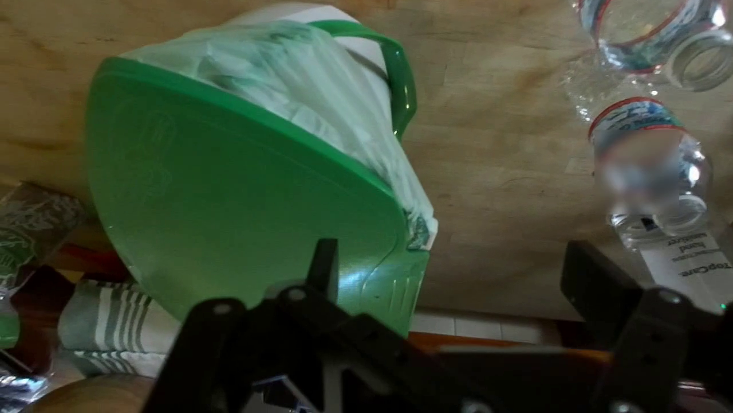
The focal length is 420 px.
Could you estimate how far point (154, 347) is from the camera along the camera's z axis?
20.07 inches

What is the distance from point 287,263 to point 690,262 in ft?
1.344

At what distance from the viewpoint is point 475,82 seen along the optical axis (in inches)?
16.47

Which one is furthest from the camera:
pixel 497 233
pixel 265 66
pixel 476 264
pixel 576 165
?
pixel 476 264

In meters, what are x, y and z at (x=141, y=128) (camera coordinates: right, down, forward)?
(-0.118, -0.041, 0.218)

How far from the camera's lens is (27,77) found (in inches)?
17.85

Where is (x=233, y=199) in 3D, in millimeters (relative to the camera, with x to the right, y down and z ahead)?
(-76, -5, 235)

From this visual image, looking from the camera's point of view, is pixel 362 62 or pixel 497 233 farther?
pixel 497 233

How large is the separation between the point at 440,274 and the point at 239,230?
442 mm

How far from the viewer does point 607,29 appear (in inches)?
9.45

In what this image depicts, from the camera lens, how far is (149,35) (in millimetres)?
409

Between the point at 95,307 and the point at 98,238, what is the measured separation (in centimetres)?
17.3

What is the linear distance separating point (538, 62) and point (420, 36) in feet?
0.379

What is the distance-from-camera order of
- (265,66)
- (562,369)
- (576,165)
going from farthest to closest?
(576,165) → (265,66) → (562,369)

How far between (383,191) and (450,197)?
0.329 meters

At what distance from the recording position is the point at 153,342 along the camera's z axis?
50.8 cm

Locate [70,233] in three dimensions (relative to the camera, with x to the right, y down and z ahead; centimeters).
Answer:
(-40.1, 3.3, 56.4)

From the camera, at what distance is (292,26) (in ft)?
0.746

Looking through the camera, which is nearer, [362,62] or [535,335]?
[362,62]

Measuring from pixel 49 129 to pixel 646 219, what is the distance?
2.312ft

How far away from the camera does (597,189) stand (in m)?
0.500

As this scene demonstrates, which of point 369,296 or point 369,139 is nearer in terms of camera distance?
point 369,139

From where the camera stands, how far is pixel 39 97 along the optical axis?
471mm
